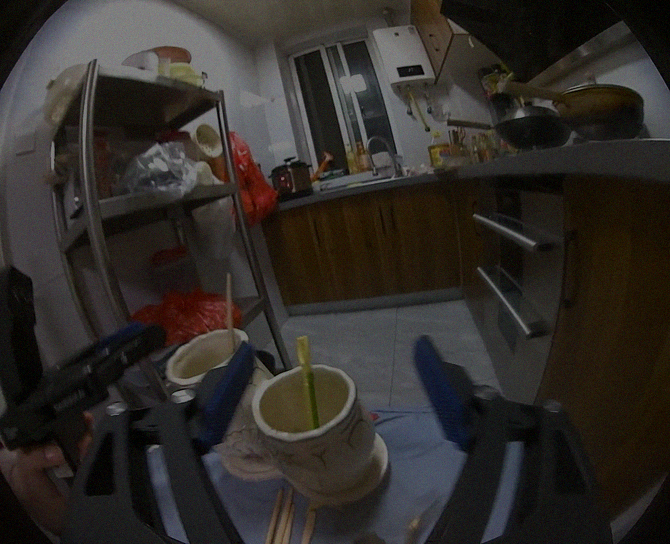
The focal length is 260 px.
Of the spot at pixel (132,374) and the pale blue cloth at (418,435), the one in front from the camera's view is the pale blue cloth at (418,435).
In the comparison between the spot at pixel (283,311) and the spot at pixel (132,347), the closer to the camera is the spot at pixel (132,347).
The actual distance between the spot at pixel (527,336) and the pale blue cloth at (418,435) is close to 42.7 cm.
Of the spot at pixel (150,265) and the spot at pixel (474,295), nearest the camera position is the spot at pixel (150,265).
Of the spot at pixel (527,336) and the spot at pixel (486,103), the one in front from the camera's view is the spot at pixel (527,336).
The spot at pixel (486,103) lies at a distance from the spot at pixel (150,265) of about 211.5 cm.
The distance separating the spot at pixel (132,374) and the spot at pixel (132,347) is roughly 51.6 cm.
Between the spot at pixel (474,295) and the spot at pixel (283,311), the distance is 124.1 cm.
